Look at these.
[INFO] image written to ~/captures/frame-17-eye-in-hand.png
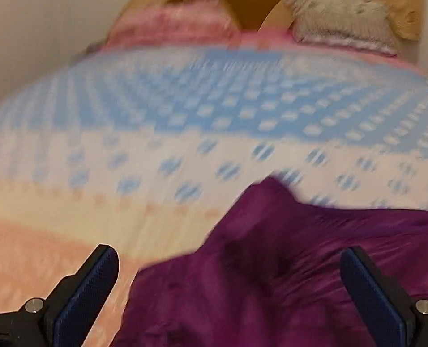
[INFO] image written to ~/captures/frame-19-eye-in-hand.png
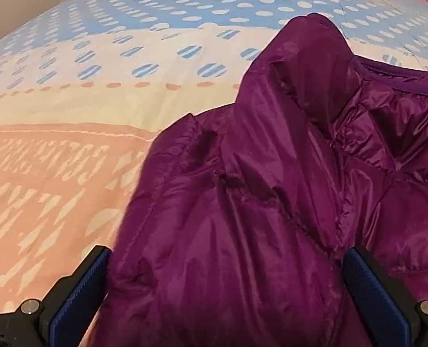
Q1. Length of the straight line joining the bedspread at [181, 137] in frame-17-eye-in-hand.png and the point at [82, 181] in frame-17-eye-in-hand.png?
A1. around 15.4 cm

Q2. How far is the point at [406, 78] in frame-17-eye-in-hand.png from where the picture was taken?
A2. around 73.7 cm

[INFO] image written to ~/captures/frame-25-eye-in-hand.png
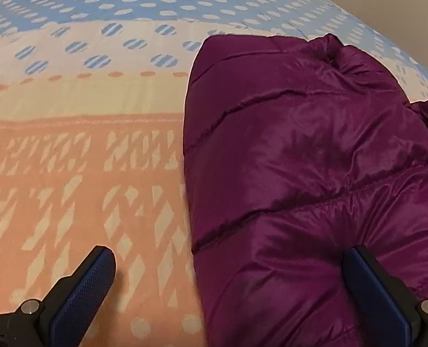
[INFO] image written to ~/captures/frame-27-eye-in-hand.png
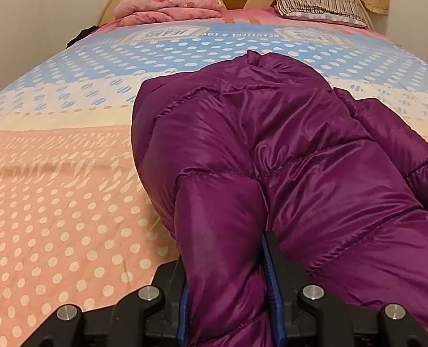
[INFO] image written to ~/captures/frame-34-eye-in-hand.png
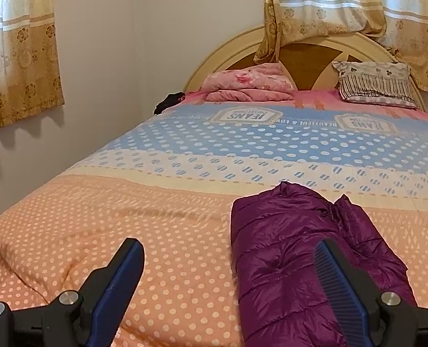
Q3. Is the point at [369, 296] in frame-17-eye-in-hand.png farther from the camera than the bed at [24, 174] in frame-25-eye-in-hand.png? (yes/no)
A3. no

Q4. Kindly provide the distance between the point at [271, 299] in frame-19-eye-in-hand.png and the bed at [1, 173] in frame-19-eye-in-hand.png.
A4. around 21.9 cm

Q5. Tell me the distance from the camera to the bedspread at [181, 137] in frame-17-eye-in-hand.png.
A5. around 39.4 cm

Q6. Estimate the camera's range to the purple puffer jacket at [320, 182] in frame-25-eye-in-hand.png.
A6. around 11.5 cm

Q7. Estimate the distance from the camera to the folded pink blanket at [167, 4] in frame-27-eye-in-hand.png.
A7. around 114.7 cm

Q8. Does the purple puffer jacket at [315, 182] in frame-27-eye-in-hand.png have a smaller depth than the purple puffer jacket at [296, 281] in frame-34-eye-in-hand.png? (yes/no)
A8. yes

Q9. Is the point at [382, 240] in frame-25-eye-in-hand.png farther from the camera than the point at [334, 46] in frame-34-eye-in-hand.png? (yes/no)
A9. no

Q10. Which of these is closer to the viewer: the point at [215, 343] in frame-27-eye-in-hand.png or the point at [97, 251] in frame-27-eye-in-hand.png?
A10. the point at [215, 343] in frame-27-eye-in-hand.png

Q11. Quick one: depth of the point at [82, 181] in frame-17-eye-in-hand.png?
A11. around 31.5 cm

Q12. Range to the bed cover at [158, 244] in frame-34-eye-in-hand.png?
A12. around 48.4 cm

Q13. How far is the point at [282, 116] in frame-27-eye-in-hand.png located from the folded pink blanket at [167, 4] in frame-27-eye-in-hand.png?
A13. around 130.2 cm

